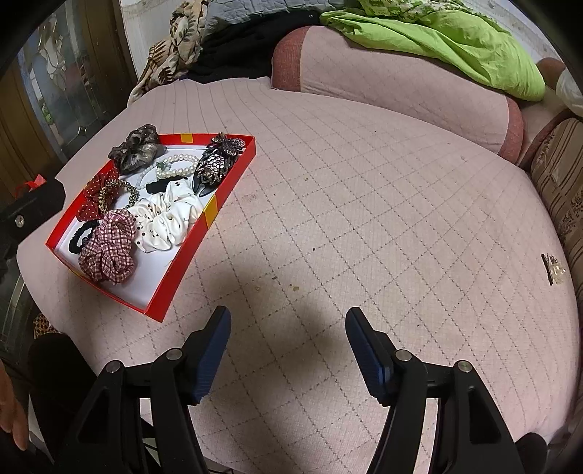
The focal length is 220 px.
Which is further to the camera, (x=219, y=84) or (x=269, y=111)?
(x=219, y=84)

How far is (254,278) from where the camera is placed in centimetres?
20.2

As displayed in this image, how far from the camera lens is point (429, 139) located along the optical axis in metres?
0.357

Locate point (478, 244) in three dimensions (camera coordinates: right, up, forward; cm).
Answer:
(26.1, 1.0, 22.3)

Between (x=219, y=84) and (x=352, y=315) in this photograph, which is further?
(x=219, y=84)

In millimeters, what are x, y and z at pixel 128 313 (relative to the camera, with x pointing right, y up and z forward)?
(-160, -62, 177)

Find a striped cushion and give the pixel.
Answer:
(561,175)

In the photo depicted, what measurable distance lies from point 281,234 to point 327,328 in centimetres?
10.4

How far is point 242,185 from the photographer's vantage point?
0.884 ft

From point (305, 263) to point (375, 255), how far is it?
0.074 meters

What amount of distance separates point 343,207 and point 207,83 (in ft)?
2.007

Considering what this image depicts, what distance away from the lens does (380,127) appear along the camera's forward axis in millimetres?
363

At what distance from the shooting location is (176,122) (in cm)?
39.5

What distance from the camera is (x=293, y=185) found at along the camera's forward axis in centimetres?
27.0

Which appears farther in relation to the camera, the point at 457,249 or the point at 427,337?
the point at 457,249

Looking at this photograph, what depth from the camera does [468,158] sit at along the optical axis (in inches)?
13.06

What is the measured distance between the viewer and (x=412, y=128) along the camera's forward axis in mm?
378

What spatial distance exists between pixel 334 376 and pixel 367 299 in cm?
7.5

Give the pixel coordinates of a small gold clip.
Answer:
[552,268]
